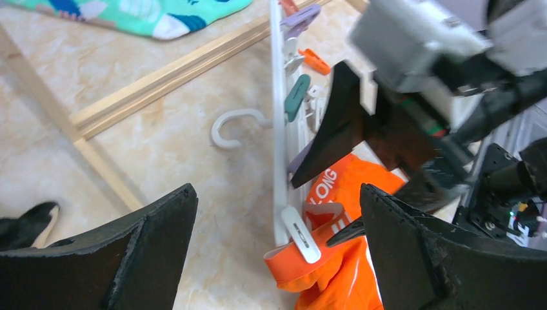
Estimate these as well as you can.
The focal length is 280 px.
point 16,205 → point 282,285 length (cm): 29
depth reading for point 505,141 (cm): 57
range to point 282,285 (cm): 25
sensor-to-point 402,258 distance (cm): 10
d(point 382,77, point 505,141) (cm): 61
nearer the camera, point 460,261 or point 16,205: point 460,261
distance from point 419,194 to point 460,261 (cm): 10
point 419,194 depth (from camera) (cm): 16
